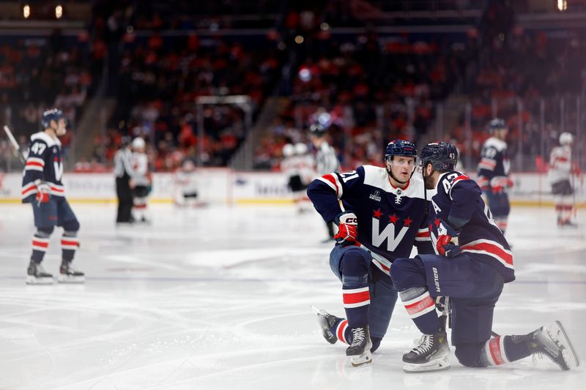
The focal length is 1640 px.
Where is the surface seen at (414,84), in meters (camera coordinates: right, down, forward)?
(3.18, -2.88, 42.75)

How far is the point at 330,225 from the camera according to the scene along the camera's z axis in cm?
1998

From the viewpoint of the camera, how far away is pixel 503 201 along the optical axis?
1759cm

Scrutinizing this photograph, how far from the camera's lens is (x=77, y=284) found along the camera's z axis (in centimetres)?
1335

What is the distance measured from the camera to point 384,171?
820 centimetres

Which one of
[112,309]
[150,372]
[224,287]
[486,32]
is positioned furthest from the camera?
[486,32]

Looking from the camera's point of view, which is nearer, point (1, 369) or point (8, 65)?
point (1, 369)

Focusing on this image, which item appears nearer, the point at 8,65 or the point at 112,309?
the point at 112,309

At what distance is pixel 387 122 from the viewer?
117 ft

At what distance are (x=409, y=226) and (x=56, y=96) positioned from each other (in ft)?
119

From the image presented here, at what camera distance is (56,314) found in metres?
10.7

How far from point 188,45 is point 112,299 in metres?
35.8

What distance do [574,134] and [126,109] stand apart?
41.7 ft

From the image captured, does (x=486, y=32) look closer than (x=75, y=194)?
No

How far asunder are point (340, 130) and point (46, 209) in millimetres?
24332

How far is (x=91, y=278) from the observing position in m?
14.1

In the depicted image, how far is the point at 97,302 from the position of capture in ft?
38.1

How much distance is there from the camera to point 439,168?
775 cm

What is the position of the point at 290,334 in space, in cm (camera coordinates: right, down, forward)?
(-1, 80, 938)

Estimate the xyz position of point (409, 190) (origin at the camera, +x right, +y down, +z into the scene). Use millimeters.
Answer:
(578, -22, 8164)

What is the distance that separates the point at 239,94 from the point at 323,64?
8.37 ft

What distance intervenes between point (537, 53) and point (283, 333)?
34227 mm

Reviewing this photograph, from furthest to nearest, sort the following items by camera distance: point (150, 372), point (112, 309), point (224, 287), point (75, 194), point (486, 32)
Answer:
point (486, 32)
point (75, 194)
point (224, 287)
point (112, 309)
point (150, 372)
